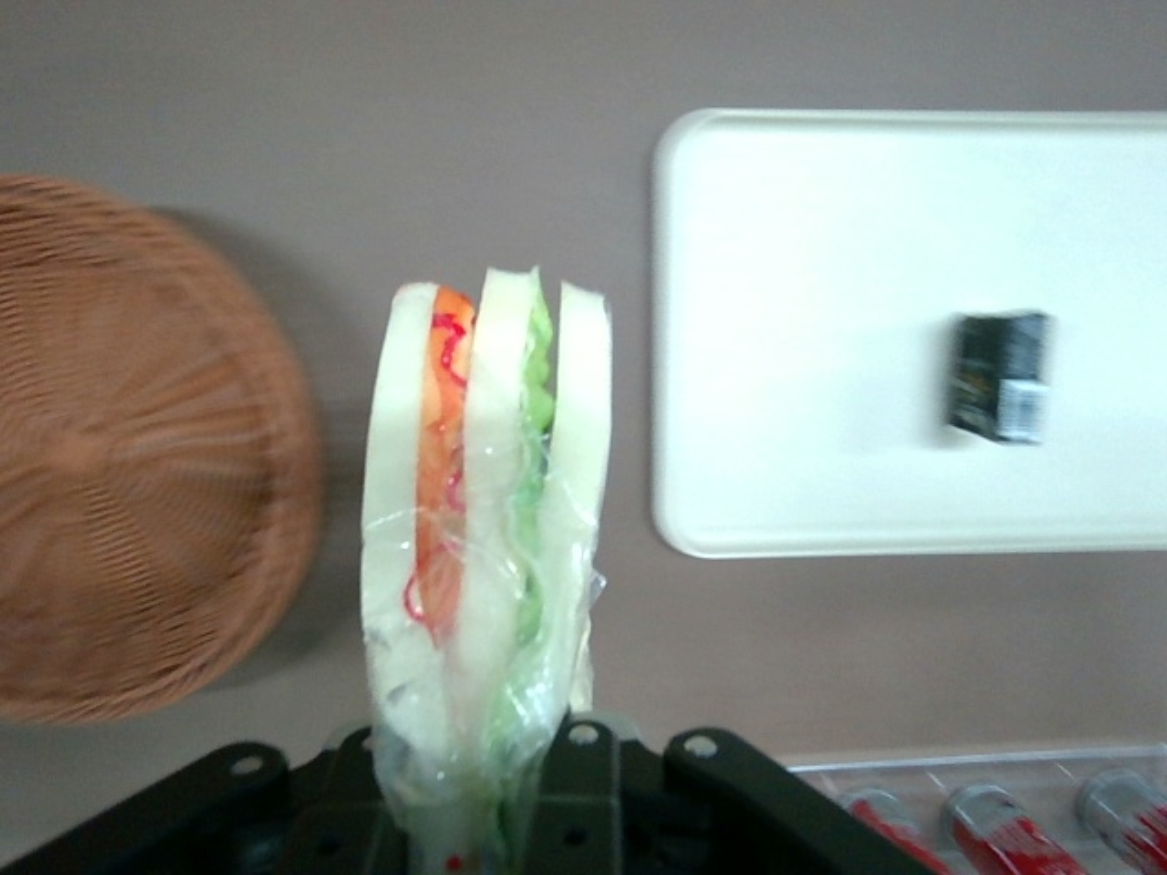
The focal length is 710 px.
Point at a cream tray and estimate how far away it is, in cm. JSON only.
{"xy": [821, 310], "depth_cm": 43.3}
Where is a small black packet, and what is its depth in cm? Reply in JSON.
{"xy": [1001, 376], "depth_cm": 39.5}
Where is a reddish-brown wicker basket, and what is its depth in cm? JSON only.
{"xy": [130, 493], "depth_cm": 41.3}
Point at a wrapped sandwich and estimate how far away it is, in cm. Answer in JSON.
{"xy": [485, 547], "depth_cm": 10.8}
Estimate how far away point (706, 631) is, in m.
0.461
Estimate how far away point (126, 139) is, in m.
0.402
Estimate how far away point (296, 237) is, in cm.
41.4
